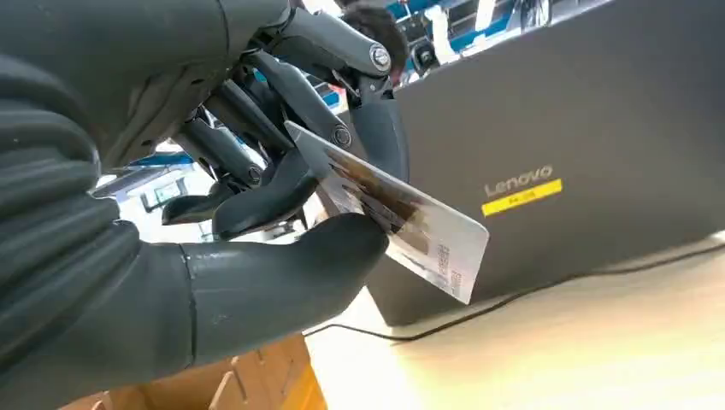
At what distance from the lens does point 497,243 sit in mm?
372

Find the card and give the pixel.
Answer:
(402, 224)
